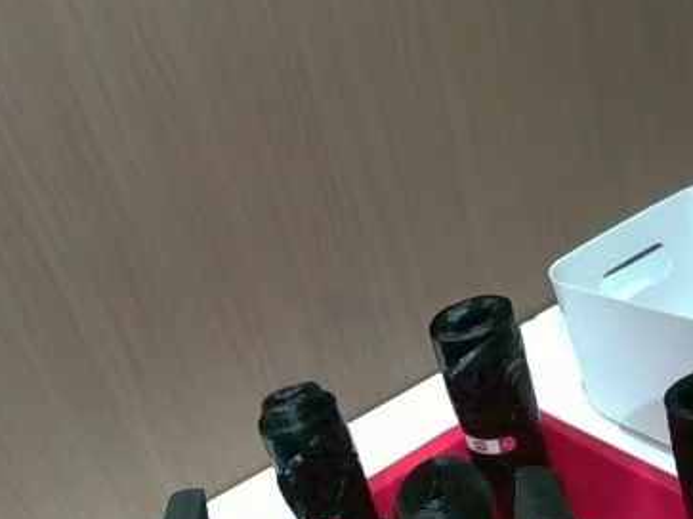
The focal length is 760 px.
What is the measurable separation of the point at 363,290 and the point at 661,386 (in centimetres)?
24.6

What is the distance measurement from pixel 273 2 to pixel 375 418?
1.134 ft

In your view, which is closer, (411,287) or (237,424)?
(237,424)

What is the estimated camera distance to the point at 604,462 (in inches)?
16.26

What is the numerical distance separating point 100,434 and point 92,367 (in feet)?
0.169

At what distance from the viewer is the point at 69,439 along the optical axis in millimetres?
535

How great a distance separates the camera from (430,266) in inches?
25.86

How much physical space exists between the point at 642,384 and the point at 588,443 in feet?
0.295

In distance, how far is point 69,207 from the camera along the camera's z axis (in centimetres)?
50.8

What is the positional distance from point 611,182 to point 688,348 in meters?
0.333

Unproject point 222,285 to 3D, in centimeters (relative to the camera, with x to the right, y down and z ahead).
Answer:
(-9.4, 2.0, 57.0)

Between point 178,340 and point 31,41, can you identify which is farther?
point 178,340

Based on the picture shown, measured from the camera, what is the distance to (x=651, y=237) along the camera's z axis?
0.587m

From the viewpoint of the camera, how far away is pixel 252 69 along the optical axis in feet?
1.806

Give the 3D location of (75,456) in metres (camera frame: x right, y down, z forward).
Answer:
(-0.196, 0.143, 0.539)

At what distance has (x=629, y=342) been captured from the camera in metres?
0.480

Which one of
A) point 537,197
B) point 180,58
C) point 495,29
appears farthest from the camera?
point 537,197

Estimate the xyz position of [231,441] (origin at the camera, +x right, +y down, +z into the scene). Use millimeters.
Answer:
(-91, 145, 597)

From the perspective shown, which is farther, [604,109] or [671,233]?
[604,109]

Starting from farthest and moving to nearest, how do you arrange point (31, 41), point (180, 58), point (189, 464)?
point (189, 464) > point (180, 58) > point (31, 41)

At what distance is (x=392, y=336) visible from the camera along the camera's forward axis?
0.651 m

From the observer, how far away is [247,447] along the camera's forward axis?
1.983ft

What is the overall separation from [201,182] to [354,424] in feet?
0.814
